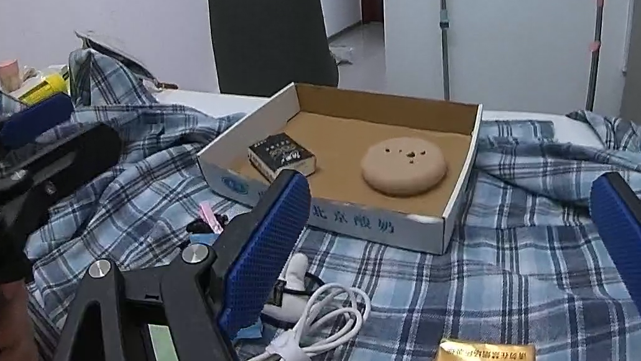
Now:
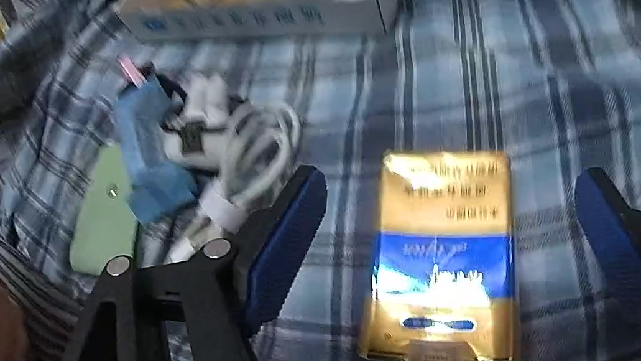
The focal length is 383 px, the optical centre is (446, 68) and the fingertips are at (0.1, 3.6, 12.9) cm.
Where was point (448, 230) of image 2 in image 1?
out of view
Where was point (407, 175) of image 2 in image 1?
[457, 354]
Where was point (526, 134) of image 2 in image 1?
[546, 335]
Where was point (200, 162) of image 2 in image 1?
[276, 313]
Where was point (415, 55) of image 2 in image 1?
[466, 273]
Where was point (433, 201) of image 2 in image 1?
out of view
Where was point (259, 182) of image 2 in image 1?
[326, 342]
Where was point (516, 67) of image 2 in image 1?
[543, 288]
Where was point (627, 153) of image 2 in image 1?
[622, 350]
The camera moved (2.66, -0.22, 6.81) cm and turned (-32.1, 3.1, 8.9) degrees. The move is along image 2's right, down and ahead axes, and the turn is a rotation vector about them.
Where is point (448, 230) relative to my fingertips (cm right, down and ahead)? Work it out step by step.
Same point in image 1: out of view, so can't triangulate
Depth ≈ 13.5 cm
Right of the camera ≈ 0.1 cm
Down from the camera ≈ 6.1 cm
Offset = (right, down, depth) - fingertips = (0.1, 6.1, 13.5) - (0.1, 3.6, 12.9) = (0.0, 2.5, 0.6) cm
Between the fingers? no
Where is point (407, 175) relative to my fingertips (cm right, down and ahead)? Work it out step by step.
Same point in image 1: (457, 354)
Lens distortion: too large to triangulate
Depth ≈ 15.1 cm
Right of the camera = (x - centre x) × depth / focal length = (407 - 446) × 15.1 / 383 = -1.5 cm
Down from the camera = (y - centre y) × depth / focal length = (175 - 68) × 15.1 / 383 = 4.2 cm
Offset = (right, down, depth) - fingertips = (-1.5, 4.2, 15.1) - (0.1, 3.6, 12.9) = (-1.6, 0.6, 2.2) cm
Between the fingers? no
